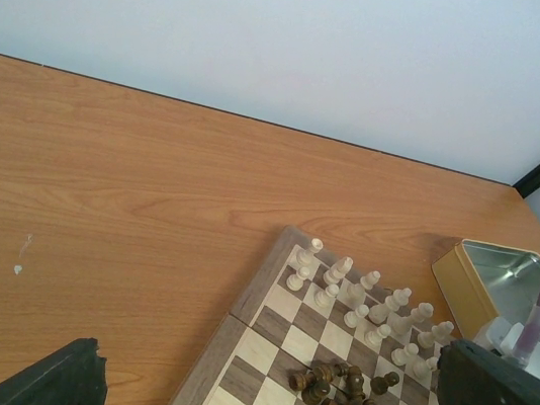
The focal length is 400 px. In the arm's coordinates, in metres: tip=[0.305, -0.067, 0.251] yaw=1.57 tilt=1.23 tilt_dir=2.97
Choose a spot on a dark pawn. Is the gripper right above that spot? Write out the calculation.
Dark pawn: at (381, 384)
Where the gripper would land: below the image
Error right in the image ≈ 0.202 m
Error up in the image ≈ 0.097 m
Image right, in the arm's axes = (cos(yaw), sin(yaw)) = (cos(1.57), sin(1.57)) = (0.001, 1.000)
Image up, in the arm's axes = (-sin(yaw), cos(yaw)) = (-1.000, 0.001)
Move = error right × image right + error up × image up = 0.202 × (0.001, 1.000) + 0.097 × (-1.000, 0.001) = (-0.097, 0.202) m
Goal = tip + move = (0.305, -0.067) + (-0.097, 0.202) = (0.208, 0.135) m
Length of the move = √((-0.097)² + 0.202²) = 0.224 m
Lined up (within 0.02 m)? 0.224 ≥ 0.02, so no
